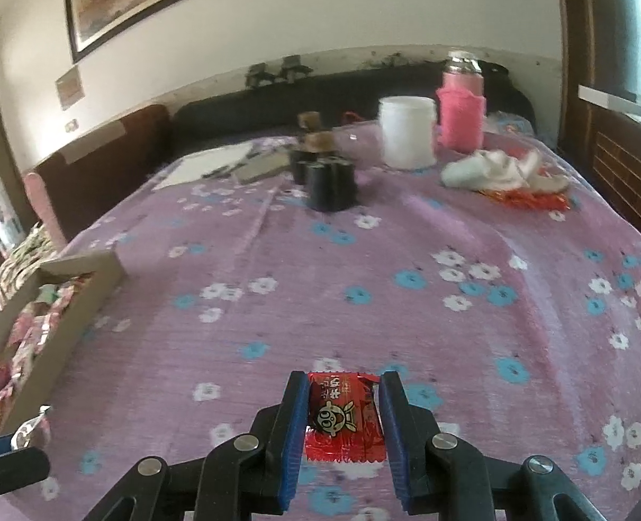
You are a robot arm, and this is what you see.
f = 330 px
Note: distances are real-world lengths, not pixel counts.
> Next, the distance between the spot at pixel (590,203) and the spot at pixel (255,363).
roughly 41.1 cm
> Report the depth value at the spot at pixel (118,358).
roughly 24.5 cm
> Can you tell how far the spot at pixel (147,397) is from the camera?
roughly 20.7 cm
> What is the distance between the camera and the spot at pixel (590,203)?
roughly 29.4 cm
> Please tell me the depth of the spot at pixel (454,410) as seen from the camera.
roughly 16.6 cm
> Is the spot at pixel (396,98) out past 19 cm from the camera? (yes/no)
yes
